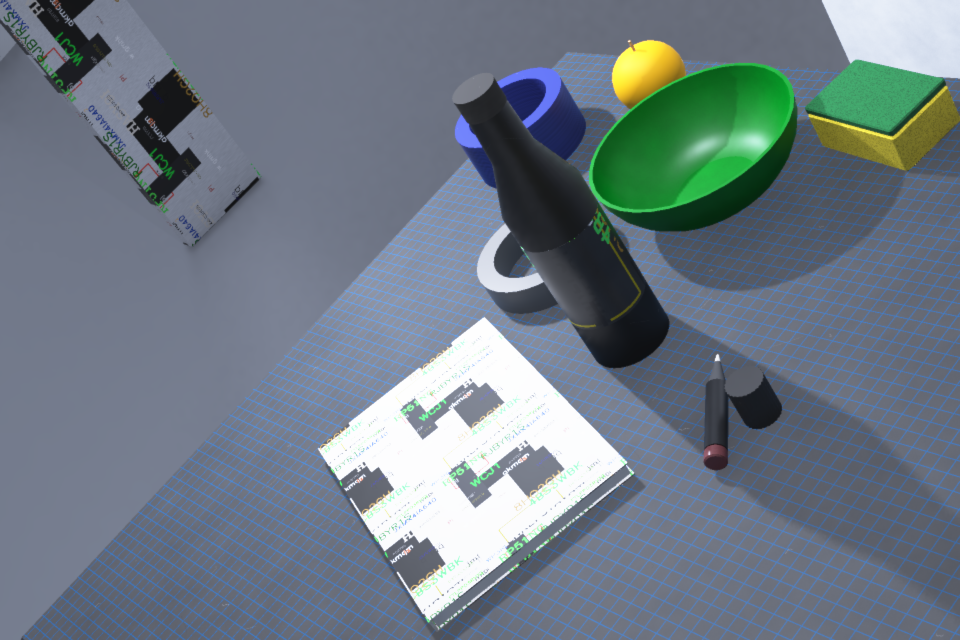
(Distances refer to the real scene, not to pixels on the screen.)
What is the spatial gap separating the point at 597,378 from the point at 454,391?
11.6 cm

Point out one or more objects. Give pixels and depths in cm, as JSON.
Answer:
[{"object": "cap", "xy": [753, 397], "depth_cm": 93.3}, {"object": "book", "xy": [470, 470], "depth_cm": 104.6}]

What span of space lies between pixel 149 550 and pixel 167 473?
1.559 meters

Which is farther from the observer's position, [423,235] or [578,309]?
[423,235]

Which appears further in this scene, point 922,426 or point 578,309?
point 578,309

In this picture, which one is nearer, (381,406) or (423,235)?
(381,406)

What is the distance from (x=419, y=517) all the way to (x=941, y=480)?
1.171 feet

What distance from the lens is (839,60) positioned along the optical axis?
2578 mm

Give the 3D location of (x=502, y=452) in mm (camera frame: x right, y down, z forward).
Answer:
(15, 91, 1042)

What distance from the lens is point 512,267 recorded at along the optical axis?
48.02 inches

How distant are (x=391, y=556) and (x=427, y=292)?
0.298 meters

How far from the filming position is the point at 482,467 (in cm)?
104.1

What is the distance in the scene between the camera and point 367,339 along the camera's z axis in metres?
1.254

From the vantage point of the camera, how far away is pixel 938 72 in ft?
5.325

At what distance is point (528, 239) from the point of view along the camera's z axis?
99.6 cm

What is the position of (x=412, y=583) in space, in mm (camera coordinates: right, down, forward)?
(-44, 173, 993)

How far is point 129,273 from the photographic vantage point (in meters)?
3.396

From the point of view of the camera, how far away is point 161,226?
3.489 metres
